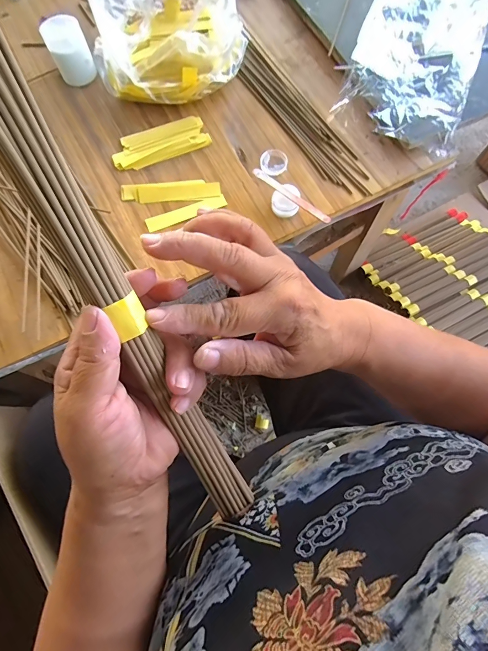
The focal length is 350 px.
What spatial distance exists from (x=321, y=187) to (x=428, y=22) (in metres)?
0.313

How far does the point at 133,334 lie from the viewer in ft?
0.586

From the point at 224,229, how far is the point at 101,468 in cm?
14.5

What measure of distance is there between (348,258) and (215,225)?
663 millimetres

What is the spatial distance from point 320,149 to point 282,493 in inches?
17.79

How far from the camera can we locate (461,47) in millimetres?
505

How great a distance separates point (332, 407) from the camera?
0.401m

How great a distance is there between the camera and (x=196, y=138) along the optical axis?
1.637ft

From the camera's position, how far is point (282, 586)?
0.177m

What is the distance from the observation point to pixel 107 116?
1.699 ft

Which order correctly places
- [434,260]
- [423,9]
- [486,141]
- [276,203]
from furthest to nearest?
[486,141], [434,260], [423,9], [276,203]

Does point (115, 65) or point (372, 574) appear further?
point (115, 65)

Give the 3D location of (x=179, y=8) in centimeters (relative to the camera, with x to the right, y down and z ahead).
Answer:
(-10.7, -52.6, 56.8)

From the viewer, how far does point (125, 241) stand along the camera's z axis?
0.455 meters

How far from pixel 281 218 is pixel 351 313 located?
0.265 metres

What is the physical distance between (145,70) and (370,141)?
329mm

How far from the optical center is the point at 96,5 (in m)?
0.478

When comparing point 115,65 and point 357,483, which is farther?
point 115,65

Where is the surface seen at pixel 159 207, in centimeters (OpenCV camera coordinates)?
(-11.6, -16.2, 47.3)

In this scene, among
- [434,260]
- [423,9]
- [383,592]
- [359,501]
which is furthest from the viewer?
[434,260]

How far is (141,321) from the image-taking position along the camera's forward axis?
18.3 centimetres

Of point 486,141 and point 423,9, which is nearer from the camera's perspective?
point 423,9

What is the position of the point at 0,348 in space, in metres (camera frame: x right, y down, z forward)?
(-0.293, 0.027, 0.413)
